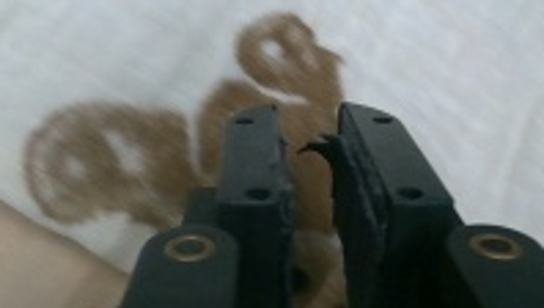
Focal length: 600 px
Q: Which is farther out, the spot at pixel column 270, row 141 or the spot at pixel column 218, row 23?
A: The spot at pixel column 218, row 23.
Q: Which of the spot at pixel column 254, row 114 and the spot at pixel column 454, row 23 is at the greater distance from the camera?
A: The spot at pixel column 454, row 23.
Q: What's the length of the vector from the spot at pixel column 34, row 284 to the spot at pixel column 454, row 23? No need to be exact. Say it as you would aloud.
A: One hundred seven millimetres.
